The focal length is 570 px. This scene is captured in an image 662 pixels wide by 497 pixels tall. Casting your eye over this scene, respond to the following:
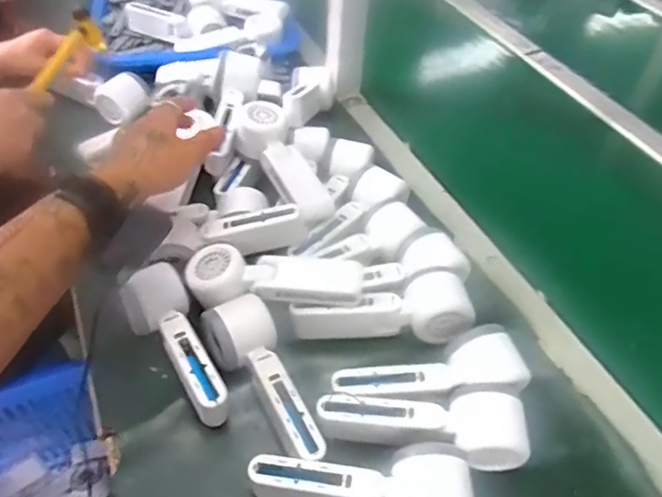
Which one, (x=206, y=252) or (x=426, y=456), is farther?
(x=206, y=252)

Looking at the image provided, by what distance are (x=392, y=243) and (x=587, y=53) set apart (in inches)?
33.21

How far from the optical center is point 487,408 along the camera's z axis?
46.1 cm

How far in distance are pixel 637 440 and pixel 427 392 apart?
184 millimetres

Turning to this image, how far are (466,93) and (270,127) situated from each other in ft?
1.735

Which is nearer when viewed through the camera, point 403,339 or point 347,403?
point 347,403

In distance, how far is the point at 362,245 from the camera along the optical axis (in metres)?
0.574

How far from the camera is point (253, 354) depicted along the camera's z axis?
0.484 metres

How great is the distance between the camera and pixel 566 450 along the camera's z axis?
471 mm

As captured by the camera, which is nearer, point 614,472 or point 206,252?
point 614,472

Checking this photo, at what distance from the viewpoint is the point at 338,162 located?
0.650 m

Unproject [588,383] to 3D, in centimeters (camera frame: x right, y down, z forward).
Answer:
(22.9, 12.1, 51.6)

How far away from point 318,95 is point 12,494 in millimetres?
794

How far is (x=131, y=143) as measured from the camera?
472mm

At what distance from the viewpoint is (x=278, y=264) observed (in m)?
0.538

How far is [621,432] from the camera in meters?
0.487

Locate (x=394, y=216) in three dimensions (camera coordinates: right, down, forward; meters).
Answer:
(0.066, -0.034, 0.599)

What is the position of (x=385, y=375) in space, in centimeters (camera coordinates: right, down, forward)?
(4.6, 10.8, 48.4)

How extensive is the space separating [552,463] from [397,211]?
0.903 ft

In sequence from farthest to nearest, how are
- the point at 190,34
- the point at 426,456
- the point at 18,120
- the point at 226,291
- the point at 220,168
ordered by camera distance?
the point at 190,34 → the point at 220,168 → the point at 18,120 → the point at 226,291 → the point at 426,456

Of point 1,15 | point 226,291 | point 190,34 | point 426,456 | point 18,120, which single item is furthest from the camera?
point 1,15

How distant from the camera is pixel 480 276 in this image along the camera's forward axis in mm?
598

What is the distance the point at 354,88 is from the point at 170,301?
0.447 meters
